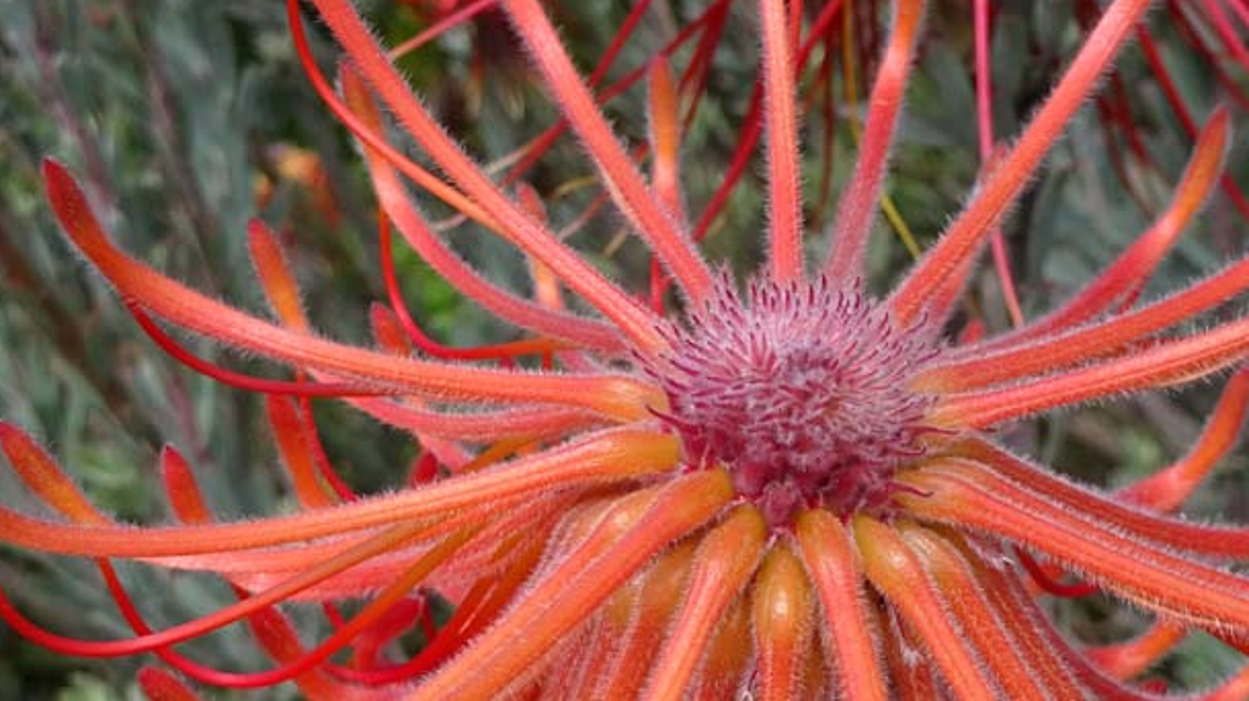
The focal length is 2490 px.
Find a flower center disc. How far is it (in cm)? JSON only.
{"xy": [794, 394], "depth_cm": 14.4}
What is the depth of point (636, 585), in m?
0.14
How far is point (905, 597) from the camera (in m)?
0.14
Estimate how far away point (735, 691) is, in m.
0.14
